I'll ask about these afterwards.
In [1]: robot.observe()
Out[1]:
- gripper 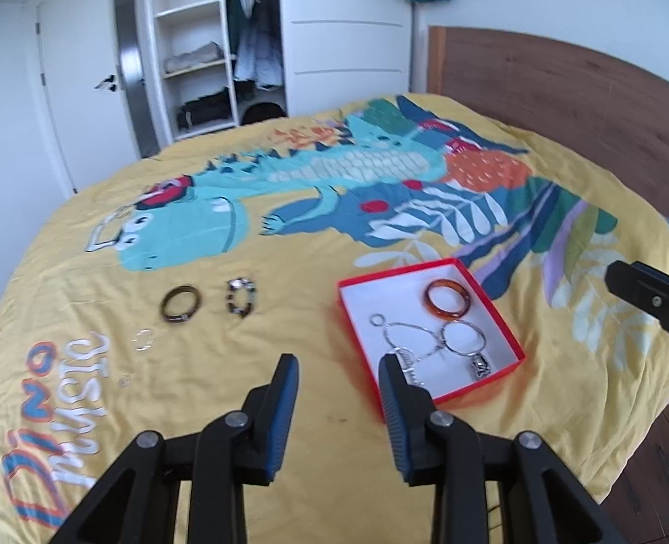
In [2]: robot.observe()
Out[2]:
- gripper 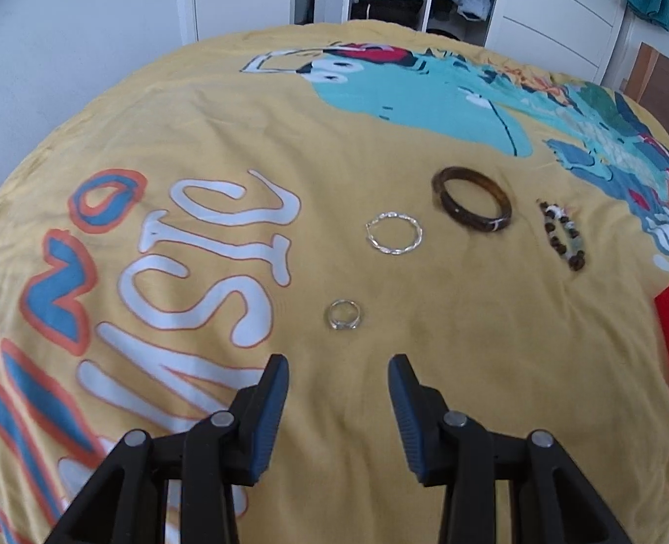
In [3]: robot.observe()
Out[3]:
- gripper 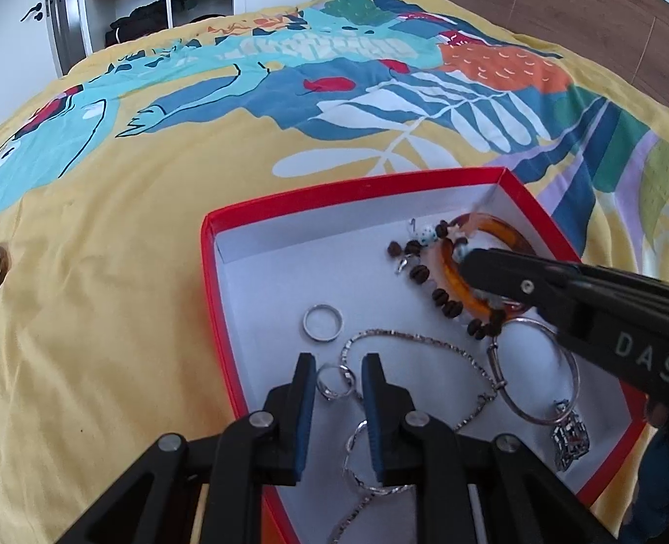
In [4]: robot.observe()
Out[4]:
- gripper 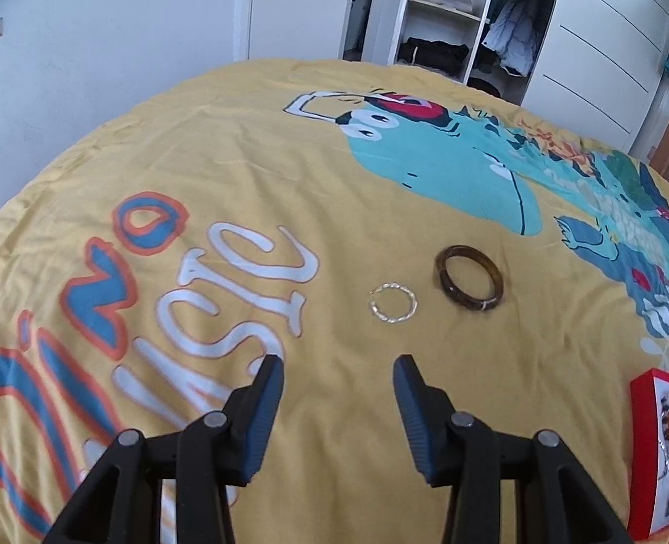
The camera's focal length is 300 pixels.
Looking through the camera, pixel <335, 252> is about twenty-eight centimetres away.
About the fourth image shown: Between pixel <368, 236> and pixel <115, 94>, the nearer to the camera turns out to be pixel <368, 236>.
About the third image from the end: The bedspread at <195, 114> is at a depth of thirty centimetres.
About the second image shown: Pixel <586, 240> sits twenty-three centimetres from the camera.
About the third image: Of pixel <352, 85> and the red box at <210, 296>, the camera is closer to the red box at <210, 296>.
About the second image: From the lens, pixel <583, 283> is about twenty centimetres away.
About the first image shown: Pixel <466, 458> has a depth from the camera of six centimetres.
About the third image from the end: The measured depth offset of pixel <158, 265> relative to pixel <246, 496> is seven centimetres.
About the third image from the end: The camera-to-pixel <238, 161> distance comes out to twenty-four centimetres.
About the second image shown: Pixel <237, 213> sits twenty-one centimetres from the camera.
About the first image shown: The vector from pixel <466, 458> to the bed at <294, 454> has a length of twenty-nine centimetres.
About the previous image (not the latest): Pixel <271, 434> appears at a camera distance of seven centimetres.
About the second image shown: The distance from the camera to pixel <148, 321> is fifteen centimetres.
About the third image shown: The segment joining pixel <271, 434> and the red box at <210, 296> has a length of six centimetres.
